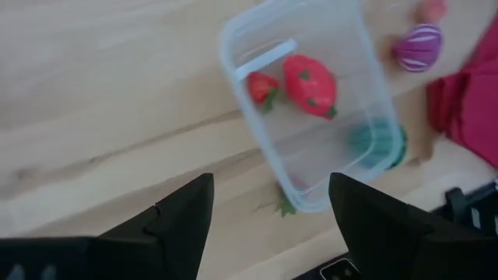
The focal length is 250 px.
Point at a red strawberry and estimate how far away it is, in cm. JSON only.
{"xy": [310, 81], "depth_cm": 23.9}
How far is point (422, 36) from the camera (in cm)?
27.3
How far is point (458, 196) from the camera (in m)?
0.371
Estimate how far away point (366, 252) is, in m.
0.079
